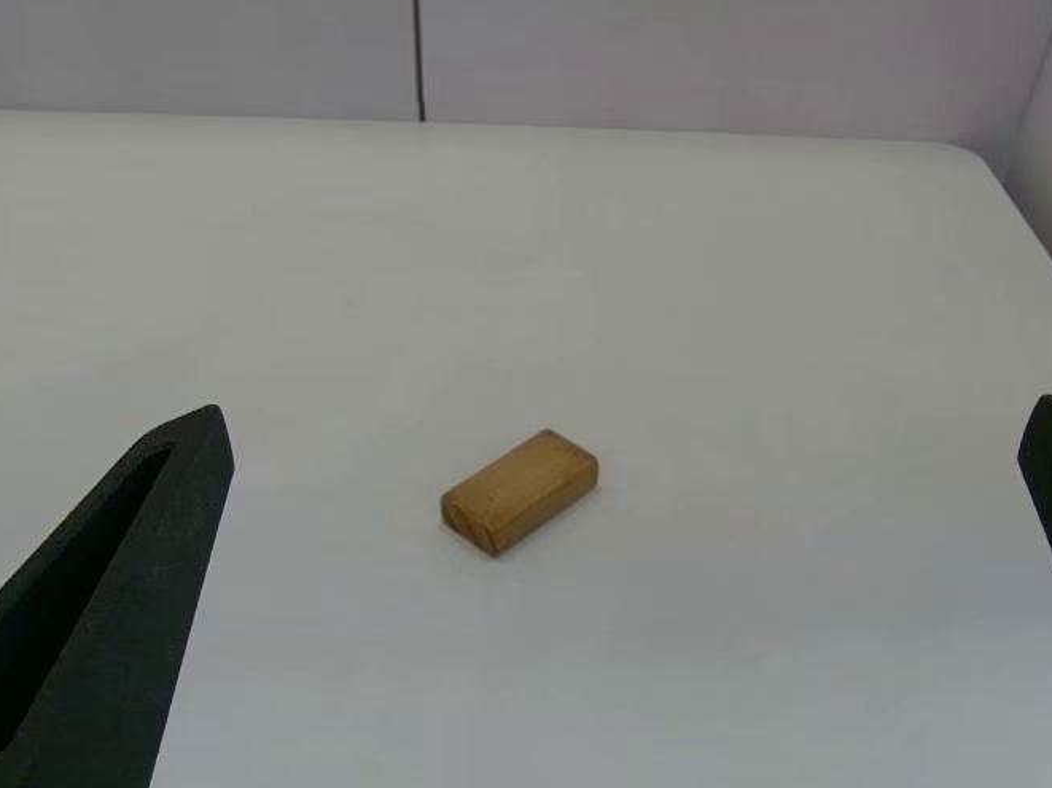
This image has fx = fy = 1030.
Q1. will need to grip the block near (x=535, y=481), how wide is it
[A] 8.6 cm [B] 3.1 cm [C] 5.2 cm [D] 14.5 cm
A1. B

